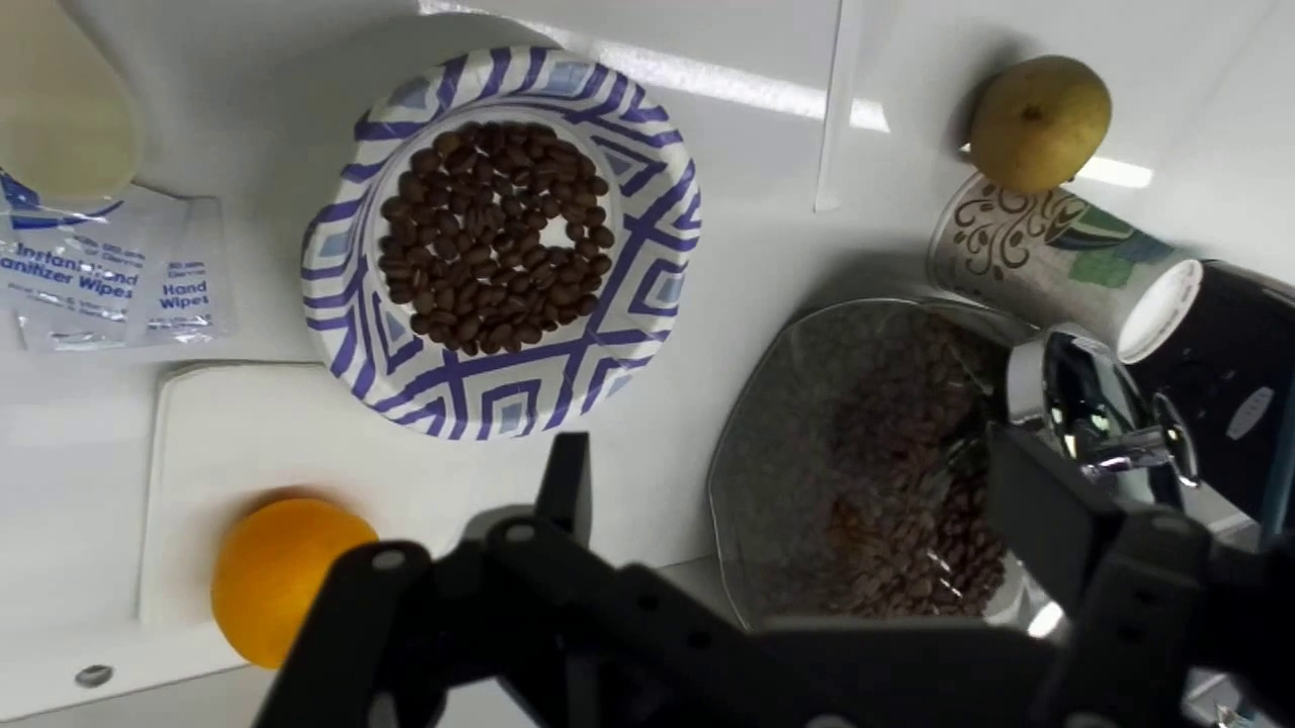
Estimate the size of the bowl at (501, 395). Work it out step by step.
Actual size ≈ 14.6 cm
Opposite edges: (425, 433), (582, 57)
Size in pixels = sqrt((582 - 425)^2 + (433 - 57)^2) = 407 px
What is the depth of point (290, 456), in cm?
29.5
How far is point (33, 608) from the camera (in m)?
0.275
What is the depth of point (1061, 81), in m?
0.355
